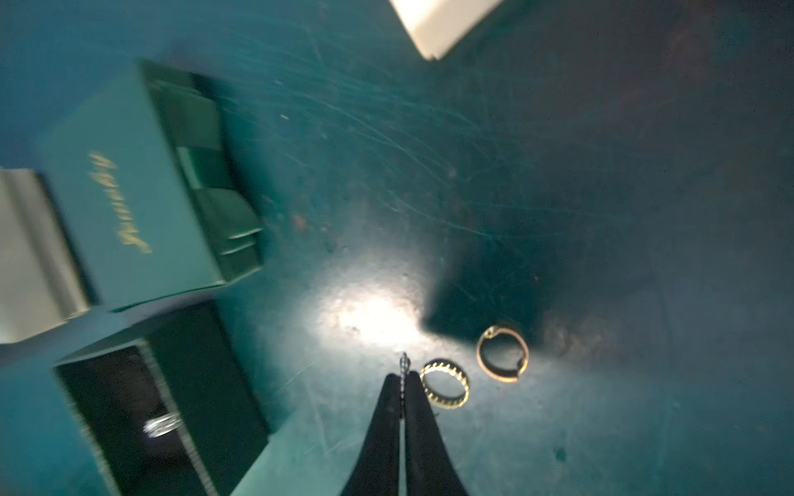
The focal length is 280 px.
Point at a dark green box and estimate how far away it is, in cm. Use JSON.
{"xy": [163, 367], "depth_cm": 12.1}
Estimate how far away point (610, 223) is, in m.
0.087
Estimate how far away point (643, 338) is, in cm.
9.1
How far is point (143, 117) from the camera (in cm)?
10.4
